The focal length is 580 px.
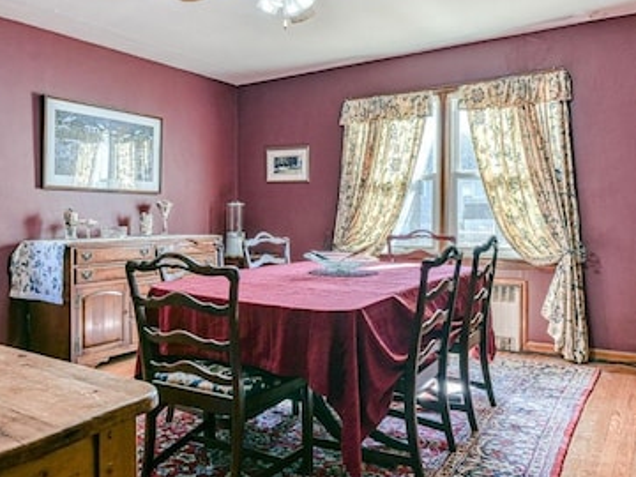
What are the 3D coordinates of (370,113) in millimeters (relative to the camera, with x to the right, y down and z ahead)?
(450, -1114, 5245)

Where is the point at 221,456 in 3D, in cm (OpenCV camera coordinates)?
(-43, 97, 251)

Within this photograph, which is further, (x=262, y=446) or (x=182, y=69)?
(x=182, y=69)

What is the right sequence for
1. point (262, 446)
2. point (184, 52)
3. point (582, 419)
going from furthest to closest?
1. point (184, 52)
2. point (582, 419)
3. point (262, 446)

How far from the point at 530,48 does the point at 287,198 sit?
252cm

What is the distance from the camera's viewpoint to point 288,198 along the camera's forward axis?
5.82 meters

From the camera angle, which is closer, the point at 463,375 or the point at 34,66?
the point at 463,375

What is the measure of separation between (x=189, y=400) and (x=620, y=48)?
3910 millimetres

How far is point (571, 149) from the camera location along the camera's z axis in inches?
176

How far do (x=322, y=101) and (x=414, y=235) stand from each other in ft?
6.90

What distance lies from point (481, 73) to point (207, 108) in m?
2.61

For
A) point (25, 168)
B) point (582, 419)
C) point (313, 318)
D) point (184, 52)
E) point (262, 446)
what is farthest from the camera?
point (184, 52)

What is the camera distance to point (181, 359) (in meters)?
2.29

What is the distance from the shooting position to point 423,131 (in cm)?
505

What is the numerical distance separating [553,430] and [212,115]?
4.26 m

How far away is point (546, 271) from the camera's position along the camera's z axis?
181 inches

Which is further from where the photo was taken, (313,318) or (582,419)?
(582,419)

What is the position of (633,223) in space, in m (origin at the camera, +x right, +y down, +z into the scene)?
(2.20, -0.10, 4.29)

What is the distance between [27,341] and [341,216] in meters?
2.88

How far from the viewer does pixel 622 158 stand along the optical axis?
430cm

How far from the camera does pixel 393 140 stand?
5169mm

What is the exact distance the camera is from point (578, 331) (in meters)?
4.35

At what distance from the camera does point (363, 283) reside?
272 centimetres
